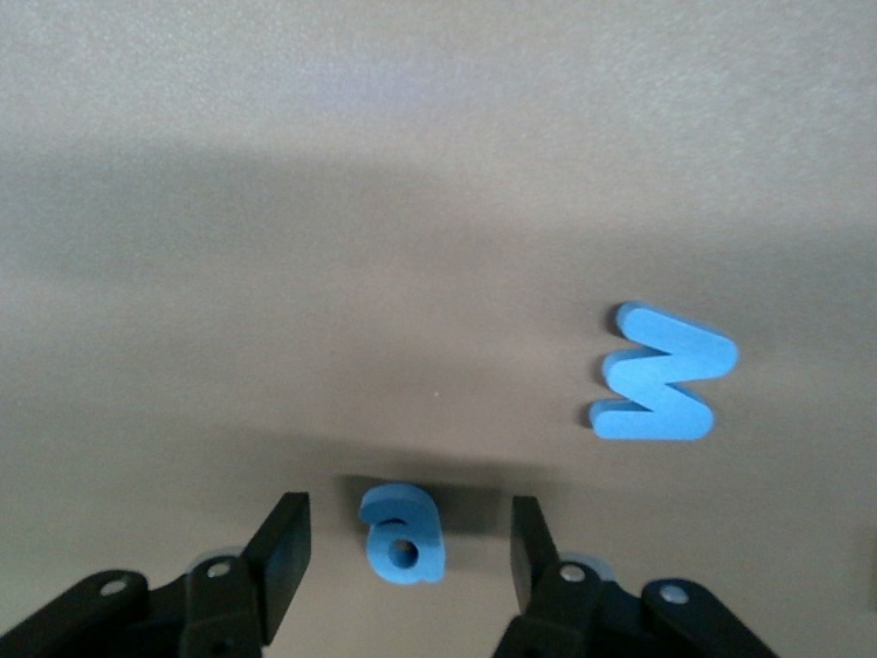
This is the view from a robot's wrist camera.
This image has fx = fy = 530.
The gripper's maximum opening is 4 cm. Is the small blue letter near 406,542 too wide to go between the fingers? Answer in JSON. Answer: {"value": false}
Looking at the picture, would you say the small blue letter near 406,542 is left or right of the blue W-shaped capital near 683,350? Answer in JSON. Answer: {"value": "left"}
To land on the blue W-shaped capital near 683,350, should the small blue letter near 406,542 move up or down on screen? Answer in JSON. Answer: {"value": "up"}
